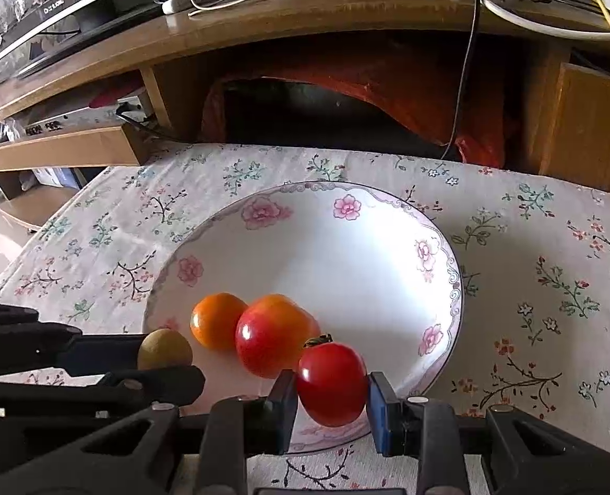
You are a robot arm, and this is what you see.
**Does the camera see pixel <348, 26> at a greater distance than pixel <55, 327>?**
Yes

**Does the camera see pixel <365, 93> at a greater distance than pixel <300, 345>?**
Yes

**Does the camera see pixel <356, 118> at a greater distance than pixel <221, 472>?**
Yes

